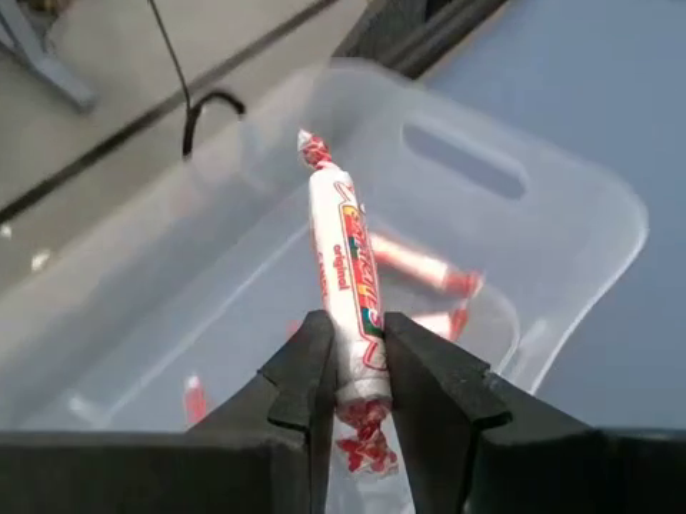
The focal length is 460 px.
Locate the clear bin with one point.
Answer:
[523, 170]

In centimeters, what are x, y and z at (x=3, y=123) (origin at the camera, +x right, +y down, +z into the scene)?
(-123.4, -48.6, 159.3)

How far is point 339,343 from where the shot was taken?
99 mm

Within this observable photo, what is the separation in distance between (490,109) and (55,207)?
4.797ft

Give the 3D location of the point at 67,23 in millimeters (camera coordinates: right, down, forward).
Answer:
(-1207, -1026, 1945)

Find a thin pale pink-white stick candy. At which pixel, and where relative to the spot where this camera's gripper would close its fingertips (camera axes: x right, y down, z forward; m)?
(343, 279), offset (-0.003, -0.015, -0.004)

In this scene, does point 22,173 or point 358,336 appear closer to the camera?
point 358,336

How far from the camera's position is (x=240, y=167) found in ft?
0.670

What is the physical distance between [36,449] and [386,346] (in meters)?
0.073

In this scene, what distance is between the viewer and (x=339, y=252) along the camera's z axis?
0.360 ft

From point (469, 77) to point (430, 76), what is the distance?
0.026 metres

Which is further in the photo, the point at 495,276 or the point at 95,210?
the point at 95,210

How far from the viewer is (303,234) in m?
0.238

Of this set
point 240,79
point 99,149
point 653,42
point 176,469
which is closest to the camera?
point 176,469

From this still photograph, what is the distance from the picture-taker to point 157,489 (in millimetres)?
34

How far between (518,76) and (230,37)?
6.032 feet

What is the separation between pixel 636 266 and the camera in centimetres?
23.6

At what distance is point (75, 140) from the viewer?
154.3cm

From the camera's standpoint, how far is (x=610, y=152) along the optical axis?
280 millimetres
